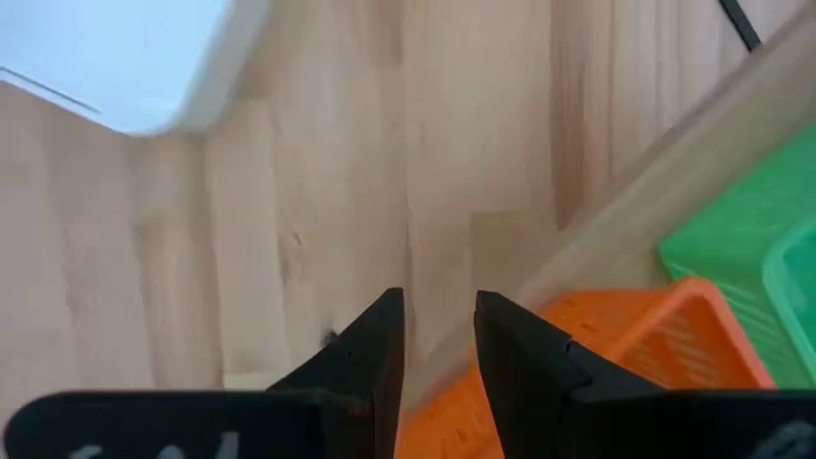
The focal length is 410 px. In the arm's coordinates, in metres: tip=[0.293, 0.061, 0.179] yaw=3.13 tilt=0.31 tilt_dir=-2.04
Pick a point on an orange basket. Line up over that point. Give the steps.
Orange basket: at (667, 332)
Going straight down, the gripper lands at: (382, 236)
Gap right in the picture ≈ 0.068 m
Gap up in the picture ≈ -0.011 m
Picture right, in the arm's axes = (cos(yaw), sin(yaw)) = (cos(3.13), sin(3.13)) = (-1.000, 0.012)
Picture up, in the arm's axes = (-sin(yaw), cos(yaw)) = (-0.012, -1.000)
Move = gap right × picture right + gap up × picture up = 0.068 × (-1.000, 0.012) + (-0.011) × (-0.012, -1.000) = (-0.068, 0.012) m
Goal = tip + move = (0.293, 0.061) + (-0.068, 0.012) = (0.225, 0.073) m
Distance to move = √((-0.068)² + 0.012²) = 0.069 m
Lined up before moving (within 0.02 m)? 0.069 ≥ 0.02, so no
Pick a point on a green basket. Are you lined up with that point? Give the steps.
Green basket: at (743, 244)
Going straight down, the gripper lands at: (382, 236)
Gap right in the picture ≈ 0.101 m
Gap up in the picture ≈ 0.013 m
Picture right, in the arm's axes = (cos(yaw), sin(yaw)) = (cos(3.13), sin(3.13)) = (-1.000, 0.012)
Picture up, in the arm's axes = (-sin(yaw), cos(yaw)) = (-0.012, -1.000)
Move = gap right × picture right + gap up × picture up = 0.101 × (-1.000, 0.012) + 0.013 × (-0.012, -1.000) = (-0.101, -0.012) m
Goal = tip + move = (0.293, 0.061) + (-0.101, -0.012) = (0.192, 0.049) m
Distance to move = √((-0.101)² + (-0.012)²) = 0.102 m
Lined up (within 0.02 m)? 0.102 ≥ 0.02, so no
